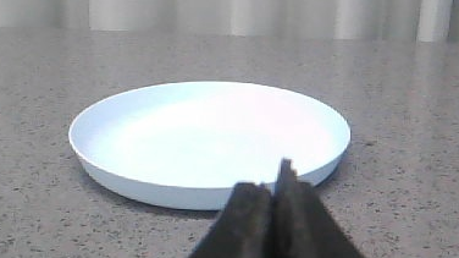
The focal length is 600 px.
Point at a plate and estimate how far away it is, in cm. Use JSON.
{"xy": [209, 142], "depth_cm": 42.4}
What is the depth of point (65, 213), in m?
0.325
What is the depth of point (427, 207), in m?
0.348
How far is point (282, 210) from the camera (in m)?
0.111
